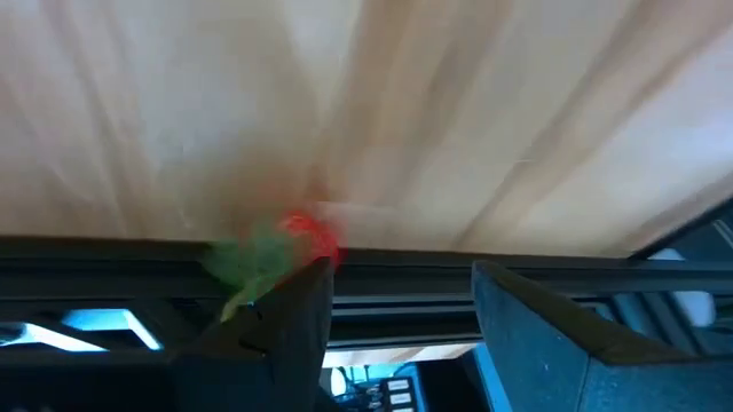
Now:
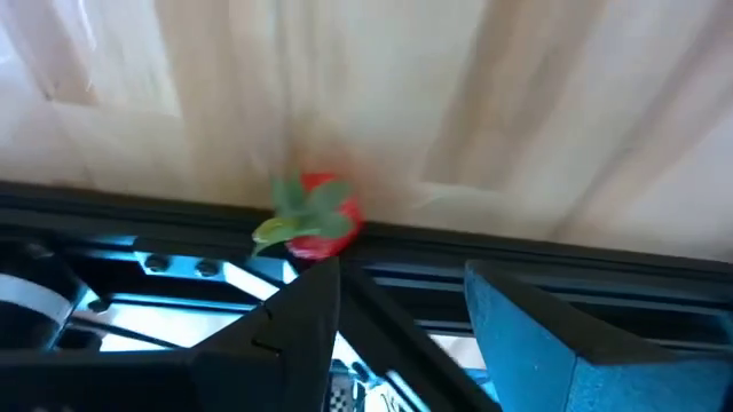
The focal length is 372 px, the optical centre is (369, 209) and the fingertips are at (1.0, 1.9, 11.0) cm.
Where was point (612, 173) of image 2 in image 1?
[515, 184]
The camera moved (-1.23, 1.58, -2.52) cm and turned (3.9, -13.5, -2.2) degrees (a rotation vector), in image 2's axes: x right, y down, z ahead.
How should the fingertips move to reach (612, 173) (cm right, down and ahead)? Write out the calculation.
Same point in image 1: (515, 184)
Lens distortion: small
With the camera's turn undone = (515, 184) rotated by (-3.9, 13.5, 2.2) degrees = (629, 216)
Disparity in y = 216 - 173 = 43 px
Pixels from centre = 216 - 209 = 7 px
Depth = (focal length * move down - pixels from centre * move ahead) / disparity = (372 * 1.58 - 7 * (-2.52)) / 43 = (587.76 - (-17.64)) / 43 = 605.4 / 43 = 14.1 cm
Right of the camera = (x - centre x) * depth / focal length = (612 - 369) * 14.1 / 372 = 9.2 cm
Down from the camera = (y - centre y) * depth / focal length = (173 - 209) * 14.1 / 372 = -1.4 cm
From the fingertips = (right, down, depth) - fingertips = (9.2, -1.4, 14.1) - (1.0, 1.9, 11.0) = (8.2, -3.3, 3.1) cm
Between the fingers? no
